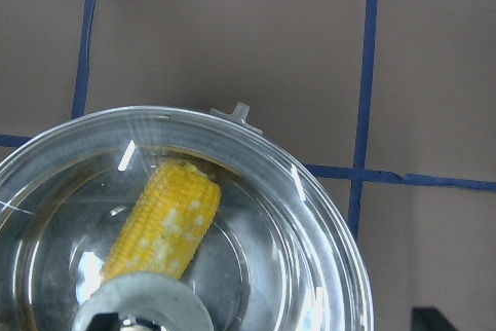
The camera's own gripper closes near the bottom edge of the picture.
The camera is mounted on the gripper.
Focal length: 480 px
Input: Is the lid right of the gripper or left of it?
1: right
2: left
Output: 1
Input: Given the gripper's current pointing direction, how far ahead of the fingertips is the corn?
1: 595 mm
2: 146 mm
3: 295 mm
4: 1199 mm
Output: 2
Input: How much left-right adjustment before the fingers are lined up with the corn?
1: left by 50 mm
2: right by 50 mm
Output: 1
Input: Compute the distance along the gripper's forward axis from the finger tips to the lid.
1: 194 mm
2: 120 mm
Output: 1
